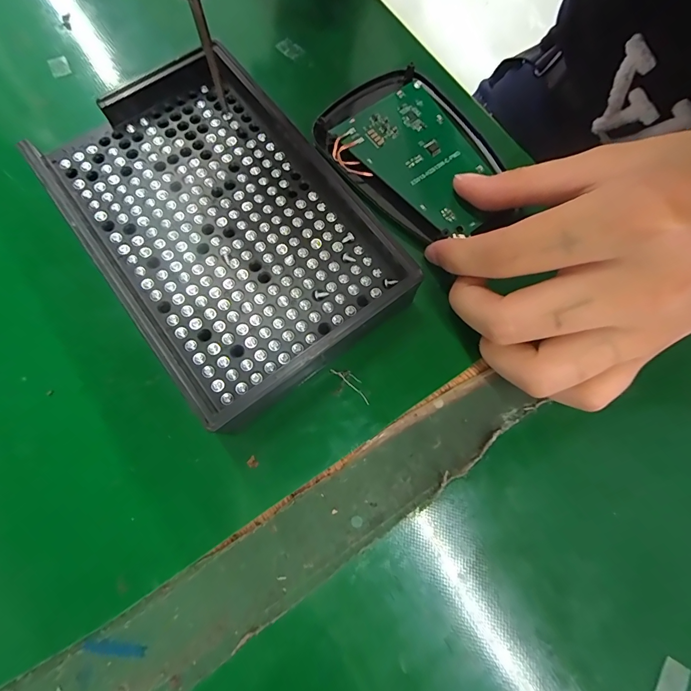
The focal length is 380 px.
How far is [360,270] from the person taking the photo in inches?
5.64

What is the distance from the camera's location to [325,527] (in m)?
0.13

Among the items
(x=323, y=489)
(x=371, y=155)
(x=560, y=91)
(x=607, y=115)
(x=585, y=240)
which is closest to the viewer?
(x=585, y=240)

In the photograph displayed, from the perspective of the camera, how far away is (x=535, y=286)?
123 millimetres

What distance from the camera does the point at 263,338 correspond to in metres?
0.14

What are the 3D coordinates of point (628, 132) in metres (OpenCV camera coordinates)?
(0.173, -0.130, 0.229)

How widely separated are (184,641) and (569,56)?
0.41m

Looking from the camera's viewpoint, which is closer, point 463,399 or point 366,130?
point 463,399

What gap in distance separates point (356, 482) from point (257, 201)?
11.5cm

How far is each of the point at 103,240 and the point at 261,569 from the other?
0.440ft

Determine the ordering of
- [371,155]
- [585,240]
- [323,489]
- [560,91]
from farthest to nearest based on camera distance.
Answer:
[560,91]
[371,155]
[323,489]
[585,240]

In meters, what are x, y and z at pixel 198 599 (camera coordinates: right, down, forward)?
(-0.049, 0.085, 0.125)

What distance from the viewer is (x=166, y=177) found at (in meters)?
0.15

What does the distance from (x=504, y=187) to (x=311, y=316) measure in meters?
0.09

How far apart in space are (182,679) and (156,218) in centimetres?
16.0

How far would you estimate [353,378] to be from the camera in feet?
0.48

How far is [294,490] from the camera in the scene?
0.14m

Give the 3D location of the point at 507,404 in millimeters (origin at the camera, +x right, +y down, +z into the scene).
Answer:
(62, 23, 145)

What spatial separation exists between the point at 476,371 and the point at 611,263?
0.06m

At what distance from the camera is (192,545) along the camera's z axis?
13.0cm

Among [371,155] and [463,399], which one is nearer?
[463,399]

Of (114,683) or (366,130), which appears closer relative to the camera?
(114,683)

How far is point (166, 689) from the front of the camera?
11.8 cm
